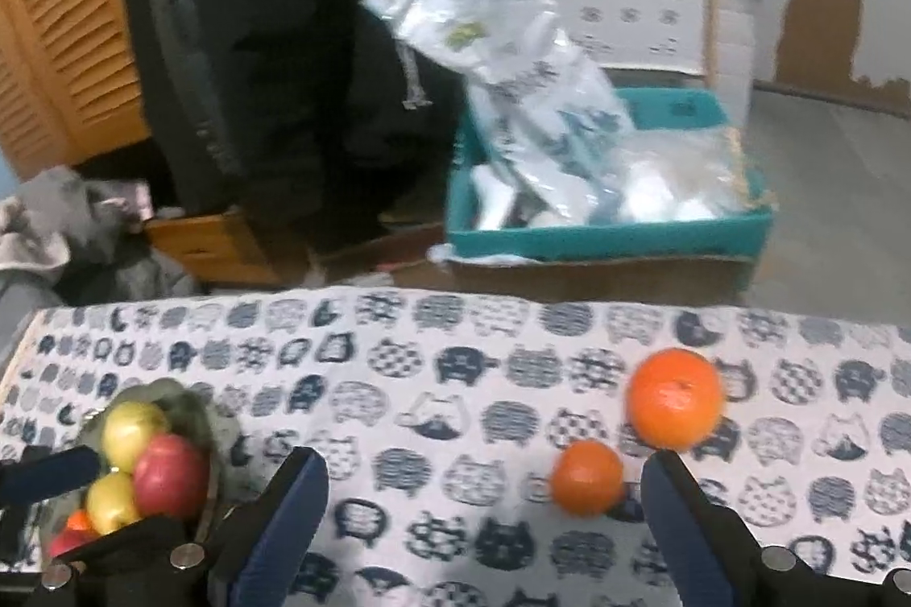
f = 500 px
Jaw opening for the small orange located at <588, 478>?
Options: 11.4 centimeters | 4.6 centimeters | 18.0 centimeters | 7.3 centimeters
4.6 centimeters
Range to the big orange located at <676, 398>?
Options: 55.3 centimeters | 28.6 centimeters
28.6 centimeters
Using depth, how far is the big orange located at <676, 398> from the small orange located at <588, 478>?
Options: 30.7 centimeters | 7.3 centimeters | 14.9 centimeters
7.3 centimeters
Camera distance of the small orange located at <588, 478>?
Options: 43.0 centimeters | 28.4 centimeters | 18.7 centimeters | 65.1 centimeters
28.4 centimeters
